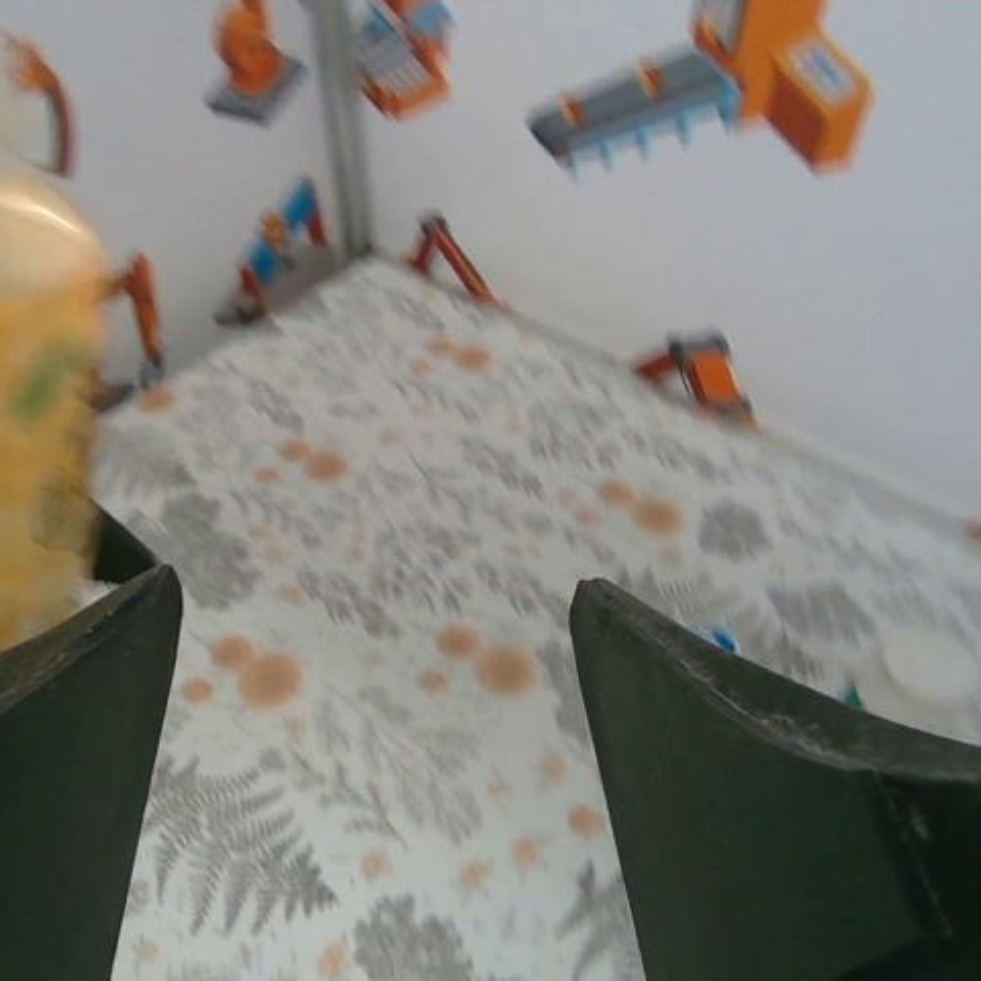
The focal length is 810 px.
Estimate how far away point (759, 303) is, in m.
0.684
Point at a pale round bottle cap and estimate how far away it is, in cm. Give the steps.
Position in the image: (932, 665)
Edge pixels: (886, 663), (977, 673)
Size in pixels = sqrt((977 - 886)^2 + (673 - 663)^2) = 92 px
Real size: about 3.6 cm
Distance = focal length * real size / size in pixels = 810 * 3.6 / 92 = 31.7 cm
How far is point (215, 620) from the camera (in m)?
0.639
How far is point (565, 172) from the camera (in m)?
0.757
